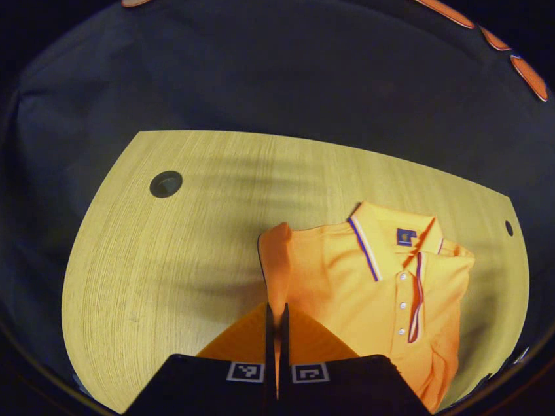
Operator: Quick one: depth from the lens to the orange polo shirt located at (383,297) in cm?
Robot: 23.8 cm from the camera.
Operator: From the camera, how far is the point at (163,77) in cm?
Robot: Depth: 27.1 cm.
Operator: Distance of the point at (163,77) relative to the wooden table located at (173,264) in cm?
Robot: Looks like 37.1 cm.
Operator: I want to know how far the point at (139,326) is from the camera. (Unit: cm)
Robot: 19.3 cm from the camera.
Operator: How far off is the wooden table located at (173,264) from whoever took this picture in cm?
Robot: The wooden table located at (173,264) sits about 25.1 cm away.
